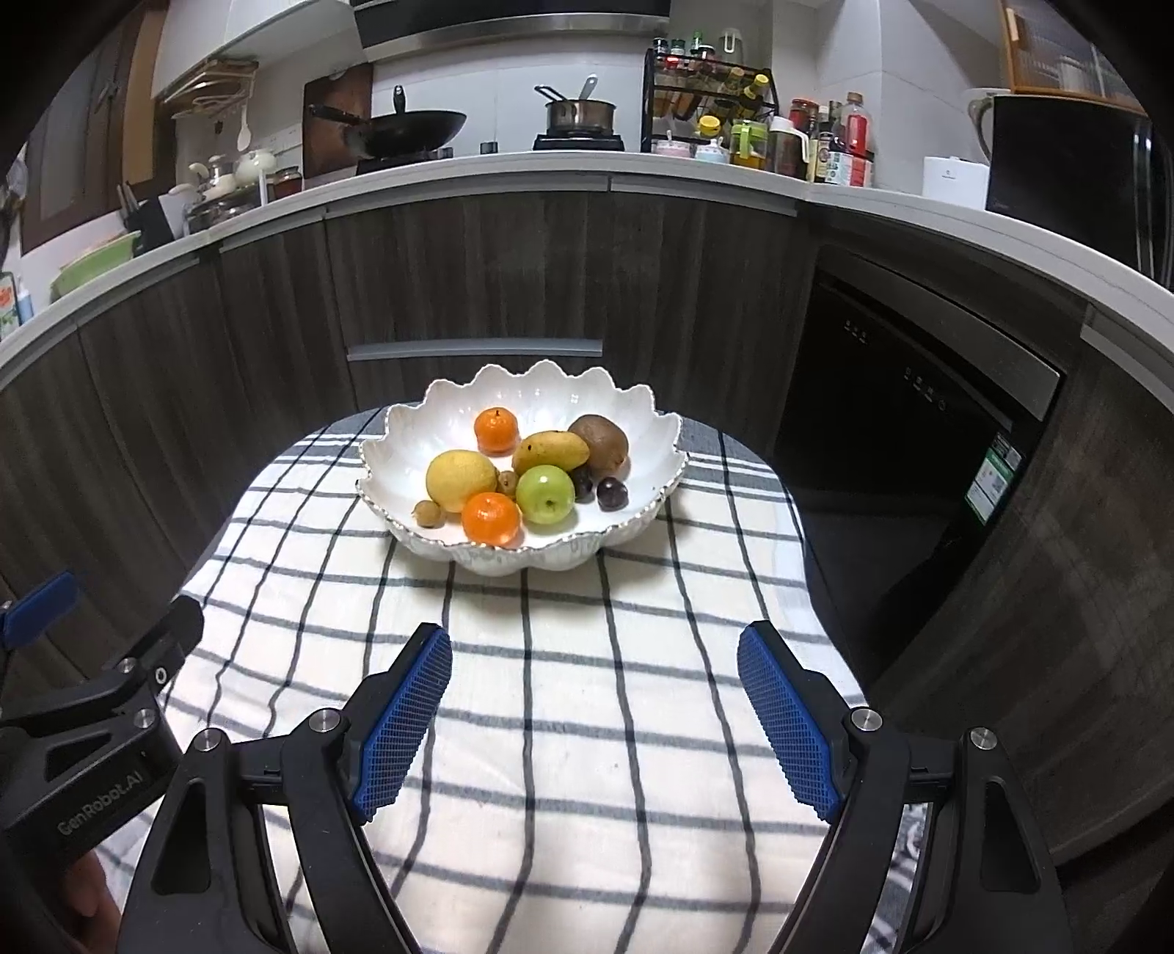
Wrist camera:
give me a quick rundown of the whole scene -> It's a kitchen with dark wood-look cabinets and a pale counter holding a wok, a pot, bottles and other cooking gear. In the middle is a table with a checked cloth and a bowl of mixed fruit. Black gripper jaws with blue pads are open in the foreground, and another gripper is partly visible at the left.
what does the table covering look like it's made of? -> It looks like woven fabric, probably cotton or something similar.
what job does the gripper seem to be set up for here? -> Probably picking or sorting fruit
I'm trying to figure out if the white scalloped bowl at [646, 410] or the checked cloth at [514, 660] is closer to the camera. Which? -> the checked cloth
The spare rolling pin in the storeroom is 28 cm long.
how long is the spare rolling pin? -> The spare rolling pin is 28 cm long.
